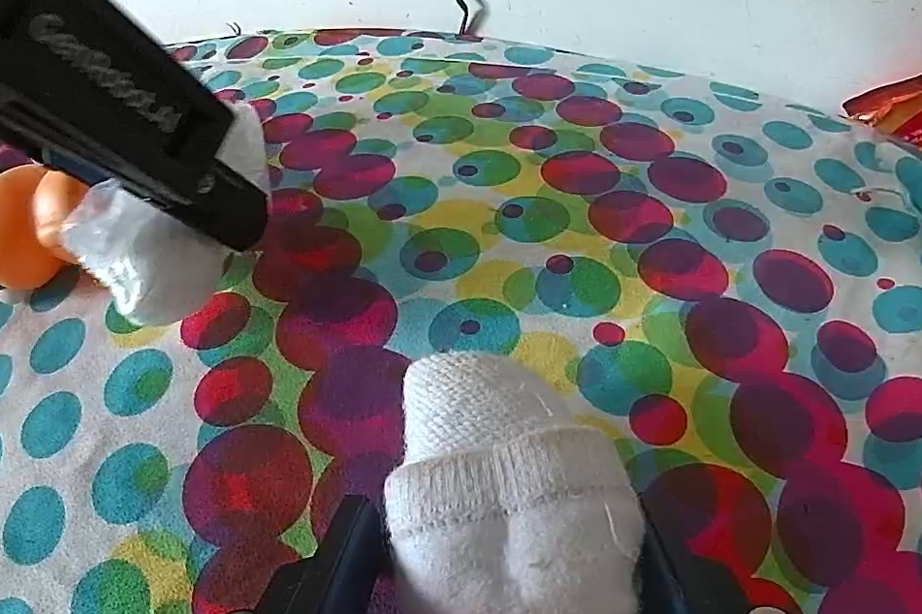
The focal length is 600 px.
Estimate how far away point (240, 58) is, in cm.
30.0
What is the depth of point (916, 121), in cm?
22.6
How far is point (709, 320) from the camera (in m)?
0.164
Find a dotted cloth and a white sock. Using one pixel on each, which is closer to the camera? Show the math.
Dotted cloth: at (819, 332), depth ≈ 16.0 cm
White sock: at (512, 506), depth ≈ 9.6 cm
Depths: 9.6 < 16.0
Closer to the camera: white sock
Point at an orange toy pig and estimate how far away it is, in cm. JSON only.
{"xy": [16, 218], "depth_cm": 15.4}
